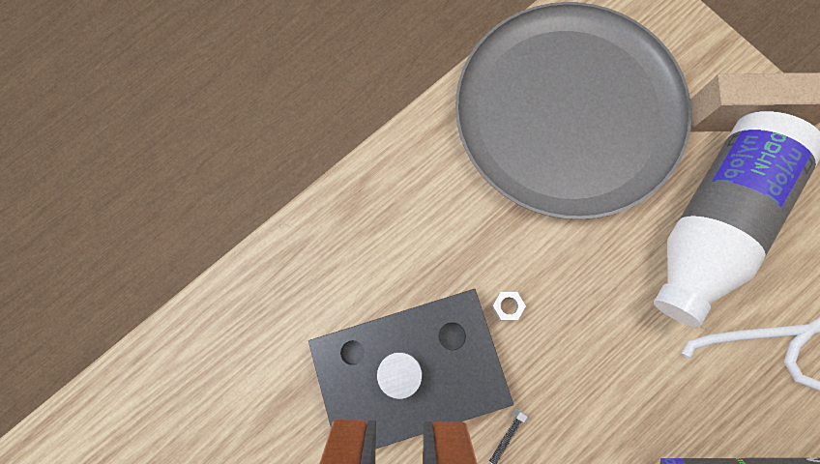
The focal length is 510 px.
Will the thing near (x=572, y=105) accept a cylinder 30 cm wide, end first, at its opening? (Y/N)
N
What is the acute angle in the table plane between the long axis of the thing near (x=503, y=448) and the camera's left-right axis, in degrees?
56
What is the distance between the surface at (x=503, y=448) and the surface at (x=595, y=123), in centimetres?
24
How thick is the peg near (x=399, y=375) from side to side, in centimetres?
3
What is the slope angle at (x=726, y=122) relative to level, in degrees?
90
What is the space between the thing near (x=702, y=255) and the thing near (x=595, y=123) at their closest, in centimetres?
2
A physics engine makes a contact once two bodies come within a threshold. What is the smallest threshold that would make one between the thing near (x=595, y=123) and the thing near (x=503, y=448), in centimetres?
13
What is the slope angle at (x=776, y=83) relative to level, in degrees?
0
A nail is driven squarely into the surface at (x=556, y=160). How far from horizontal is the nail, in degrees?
90
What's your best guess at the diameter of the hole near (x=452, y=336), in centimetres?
2
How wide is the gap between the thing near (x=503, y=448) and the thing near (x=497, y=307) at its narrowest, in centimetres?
6
